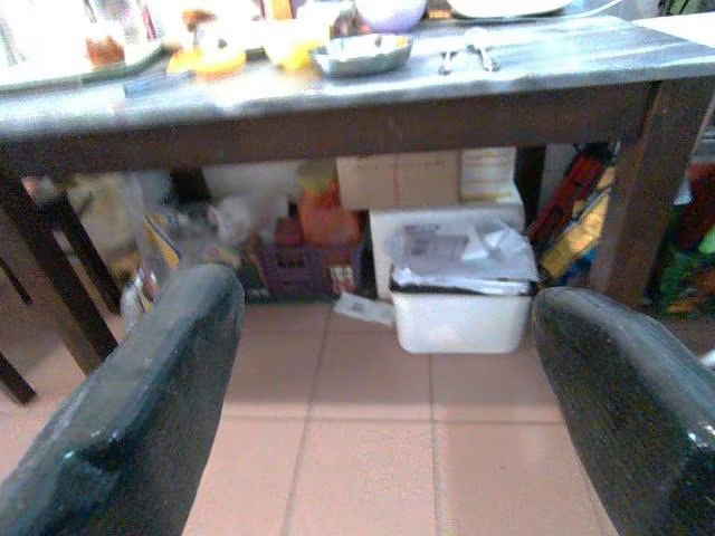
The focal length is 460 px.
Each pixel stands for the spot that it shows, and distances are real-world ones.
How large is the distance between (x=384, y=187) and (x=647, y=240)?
2.001ft

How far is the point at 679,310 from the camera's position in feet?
3.56

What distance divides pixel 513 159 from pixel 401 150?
58.5cm

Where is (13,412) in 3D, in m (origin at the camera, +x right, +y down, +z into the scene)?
(-0.863, 0.367, 1.118)

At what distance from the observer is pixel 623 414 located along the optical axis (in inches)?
2.78

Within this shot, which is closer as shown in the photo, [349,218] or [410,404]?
[410,404]

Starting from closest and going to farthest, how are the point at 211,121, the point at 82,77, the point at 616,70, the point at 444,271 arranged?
the point at 616,70 < the point at 211,121 < the point at 82,77 < the point at 444,271

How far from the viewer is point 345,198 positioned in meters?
1.15

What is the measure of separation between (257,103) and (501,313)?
693 millimetres

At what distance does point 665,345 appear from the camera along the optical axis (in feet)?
0.23

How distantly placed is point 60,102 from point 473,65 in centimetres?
60.8

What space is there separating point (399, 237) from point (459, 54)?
51.1 centimetres

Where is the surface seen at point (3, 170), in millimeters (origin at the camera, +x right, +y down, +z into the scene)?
(-548, -144, 691)

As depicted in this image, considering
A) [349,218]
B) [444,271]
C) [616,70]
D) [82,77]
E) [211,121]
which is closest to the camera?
[616,70]

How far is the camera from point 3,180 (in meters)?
0.72

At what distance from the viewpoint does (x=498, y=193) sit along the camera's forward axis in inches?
45.30

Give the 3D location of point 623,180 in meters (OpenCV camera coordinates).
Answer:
(0.364, -0.117, 0.631)

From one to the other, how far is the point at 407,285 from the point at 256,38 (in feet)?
1.82

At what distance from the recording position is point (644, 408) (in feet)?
0.22

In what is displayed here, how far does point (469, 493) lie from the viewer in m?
0.85

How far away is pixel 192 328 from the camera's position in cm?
7.2

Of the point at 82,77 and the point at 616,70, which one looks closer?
the point at 616,70

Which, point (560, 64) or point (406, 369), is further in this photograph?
point (406, 369)
